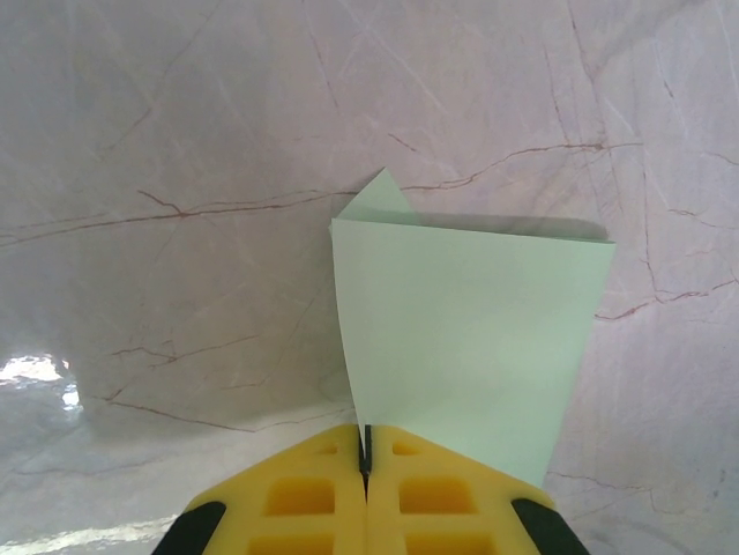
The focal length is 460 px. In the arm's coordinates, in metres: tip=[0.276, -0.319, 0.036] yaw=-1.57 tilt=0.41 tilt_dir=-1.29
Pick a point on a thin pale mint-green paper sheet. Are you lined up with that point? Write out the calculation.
Thin pale mint-green paper sheet: pixel (465, 324)
Spot straight below the gripper: (338, 405)
Offset right in the image ≈ 0.032 m
Offset up in the image ≈ 0.016 m
Image right, in the arm's axes = (cos(yaw), sin(yaw)) = (cos(-1.57), sin(-1.57)) = (0.001, -1.000)
Image up, in the arm's axes = (-sin(yaw), cos(yaw)) = (1.000, 0.001)
Move = offset right × image right + offset up × image up = 0.032 × (0.001, -1.000) + 0.016 × (1.000, 0.001) = (0.016, -0.032) m
Target = tip + move = (0.276, -0.319) + (0.016, -0.032) = (0.292, -0.351) m
Length of the move = √(0.016² + (-0.032)²) = 0.036 m
Lined up (within 0.02 m)? 0.036 ≥ 0.02, so no
